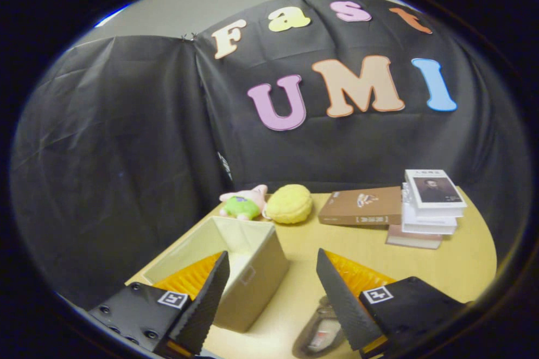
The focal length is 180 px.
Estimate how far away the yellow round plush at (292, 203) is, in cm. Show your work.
Physical size ≈ 15.3 cm
Edge pixels: (267, 203), (312, 203)
Apparent size = 312 − 267 = 45 px
Distance = focal length × physical size / apparent size = 180 × 15.3 / 45 = 61.2 cm
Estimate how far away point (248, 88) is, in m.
0.857
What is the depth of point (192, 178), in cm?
90.2
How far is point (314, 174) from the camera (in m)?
0.919
